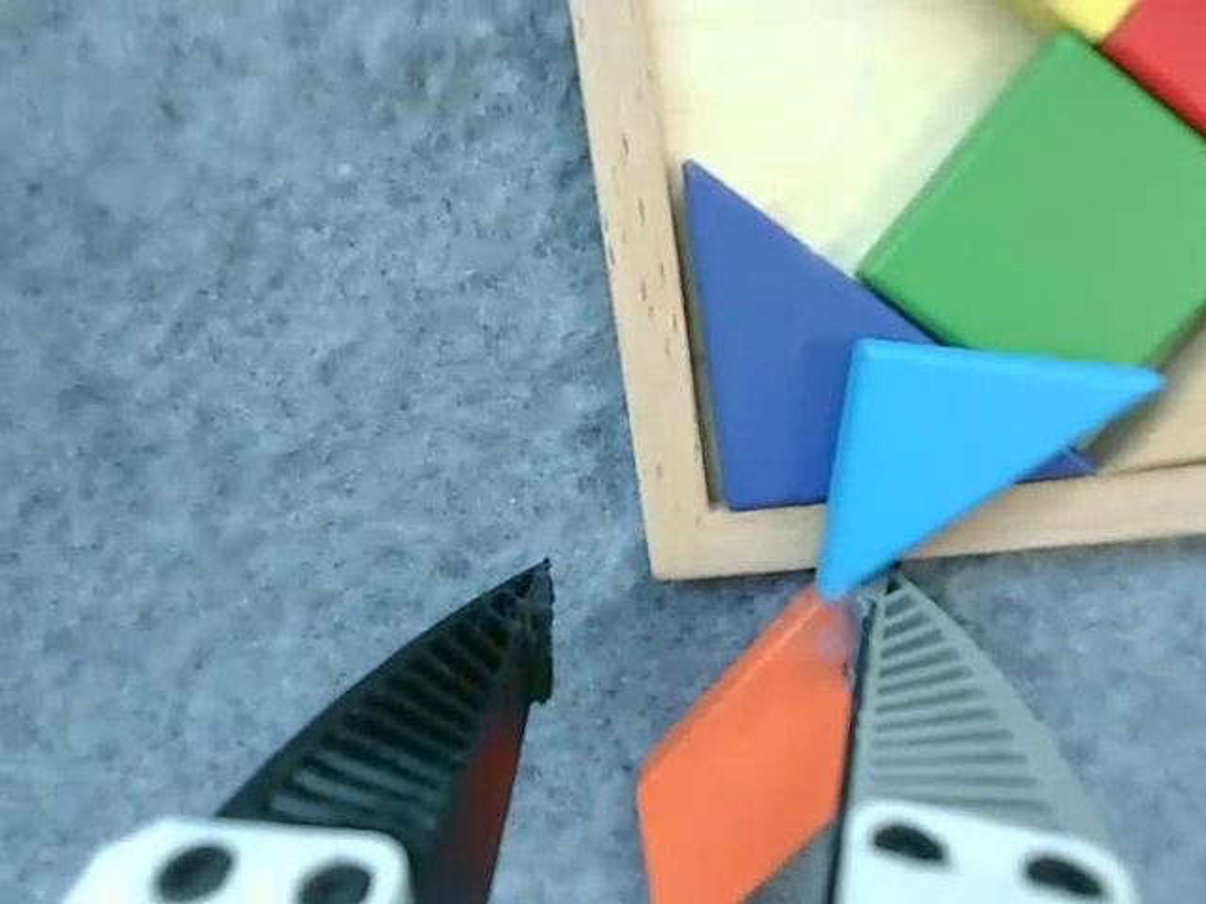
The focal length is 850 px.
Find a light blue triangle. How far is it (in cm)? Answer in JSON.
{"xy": [952, 441], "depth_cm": 10.6}
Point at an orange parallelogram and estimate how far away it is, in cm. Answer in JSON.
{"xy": [749, 761], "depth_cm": 12.9}
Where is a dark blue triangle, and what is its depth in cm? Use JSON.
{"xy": [764, 375], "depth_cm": 11.5}
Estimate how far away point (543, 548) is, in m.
0.135
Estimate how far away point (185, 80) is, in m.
0.126
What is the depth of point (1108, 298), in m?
0.106
